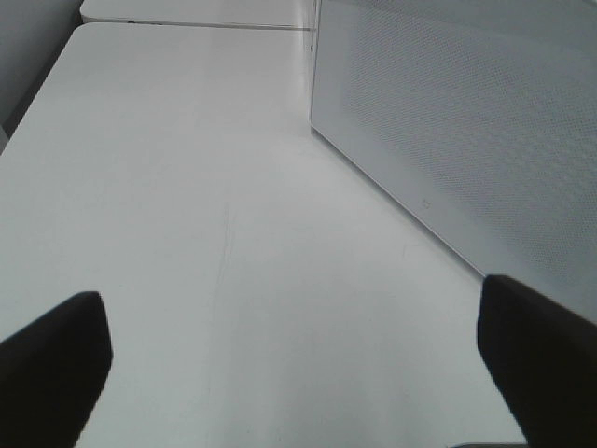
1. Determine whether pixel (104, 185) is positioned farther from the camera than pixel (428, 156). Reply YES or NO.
YES
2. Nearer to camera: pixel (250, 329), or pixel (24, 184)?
Out of pixel (250, 329) and pixel (24, 184), closest to the camera is pixel (250, 329).
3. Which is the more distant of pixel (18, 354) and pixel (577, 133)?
Given pixel (18, 354) and pixel (577, 133), the farther one from the lens is pixel (577, 133).
